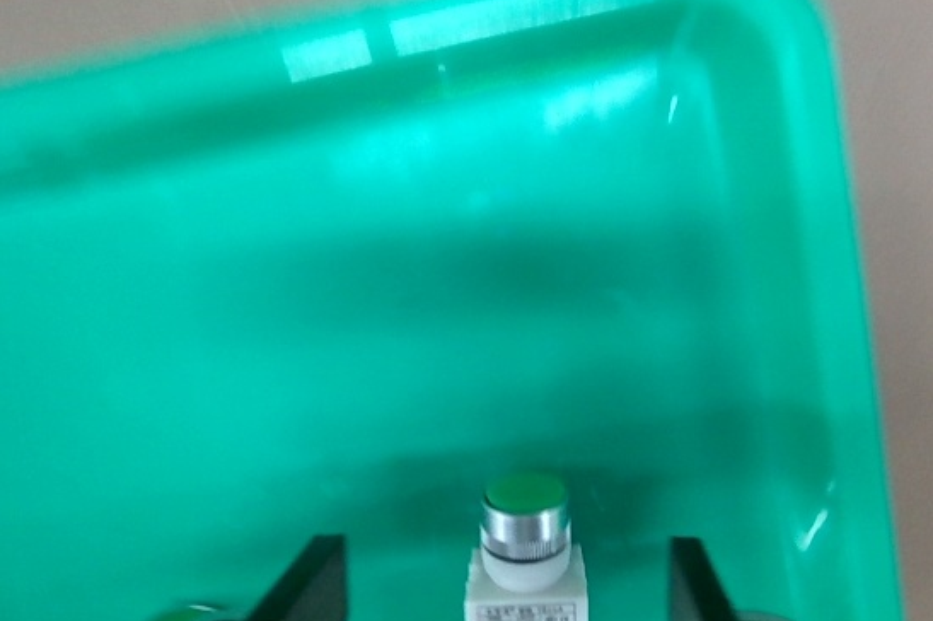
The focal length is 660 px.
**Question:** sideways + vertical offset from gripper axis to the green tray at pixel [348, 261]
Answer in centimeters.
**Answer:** It's 5.0 cm left and 7.4 cm up in the gripper's frame.

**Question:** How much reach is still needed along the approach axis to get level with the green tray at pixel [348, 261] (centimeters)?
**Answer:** 4.0 cm forward.

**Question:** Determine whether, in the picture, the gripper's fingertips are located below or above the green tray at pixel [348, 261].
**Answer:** In the picture, the gripper's fingertips are below the green tray at pixel [348, 261].

